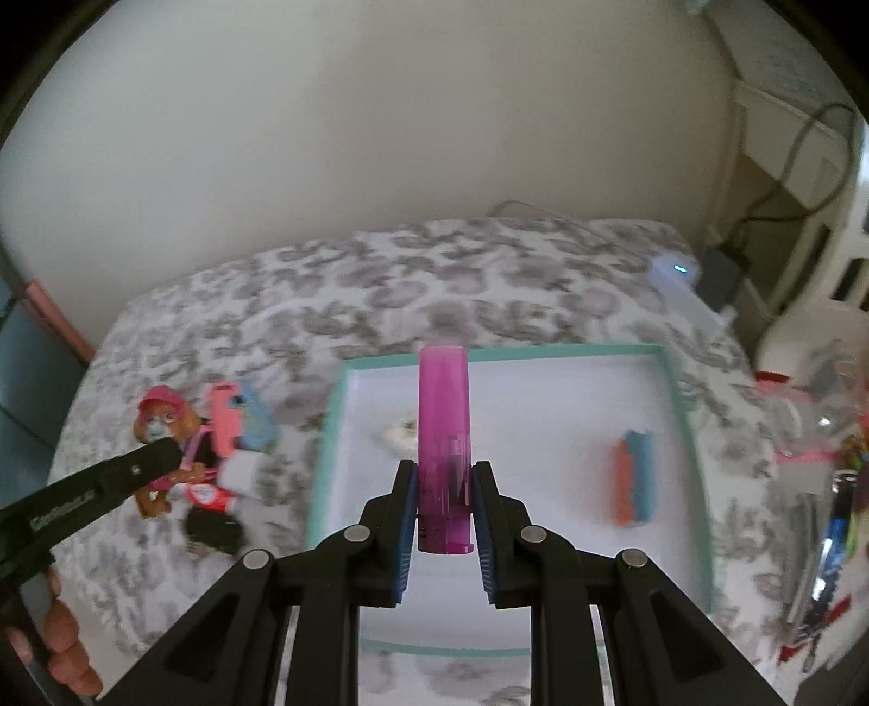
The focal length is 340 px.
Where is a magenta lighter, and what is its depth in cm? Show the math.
Position in the image: (443, 435)
Opposite edges: (417, 450), (470, 450)
Size in the image = 470 - 417 = 53 px
Real size ≈ 1.9 cm
Depth = focal length · real size / size in the image = 340 · 1.9 / 53 = 12.2 cm
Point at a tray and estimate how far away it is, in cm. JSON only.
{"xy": [673, 391], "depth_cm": 23.5}
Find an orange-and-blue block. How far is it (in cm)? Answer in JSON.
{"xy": [633, 477], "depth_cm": 19.4}
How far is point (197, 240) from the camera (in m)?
0.521
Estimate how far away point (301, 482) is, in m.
0.275
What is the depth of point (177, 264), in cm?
56.8
